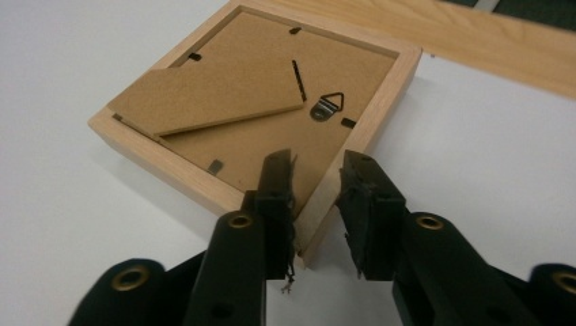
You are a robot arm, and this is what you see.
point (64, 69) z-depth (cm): 21
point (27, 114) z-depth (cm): 19
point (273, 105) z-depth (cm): 13
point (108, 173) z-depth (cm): 16
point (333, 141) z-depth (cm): 11
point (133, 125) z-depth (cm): 12
